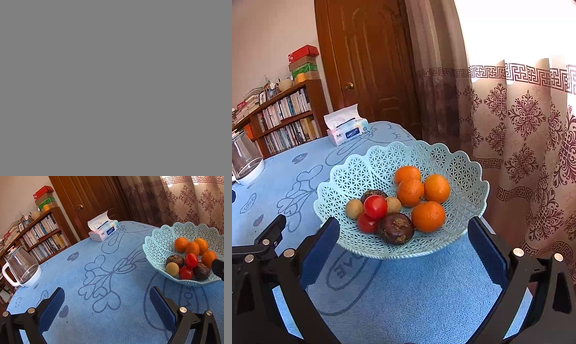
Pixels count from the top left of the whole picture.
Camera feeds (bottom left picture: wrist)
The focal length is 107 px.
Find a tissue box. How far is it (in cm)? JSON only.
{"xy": [104, 231], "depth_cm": 45.9}
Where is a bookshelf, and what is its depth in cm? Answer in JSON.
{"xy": [42, 236], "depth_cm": 122.3}
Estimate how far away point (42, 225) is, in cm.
115.8
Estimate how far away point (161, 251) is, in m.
0.238
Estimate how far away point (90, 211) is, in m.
1.295
